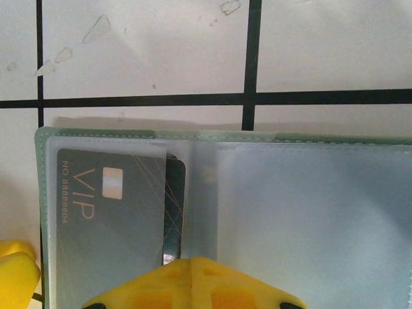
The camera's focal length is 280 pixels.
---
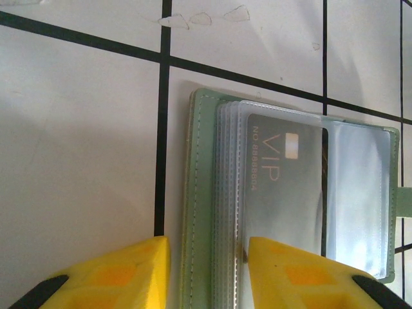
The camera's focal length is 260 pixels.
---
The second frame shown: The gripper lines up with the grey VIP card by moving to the right.
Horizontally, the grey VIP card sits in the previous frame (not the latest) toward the left.
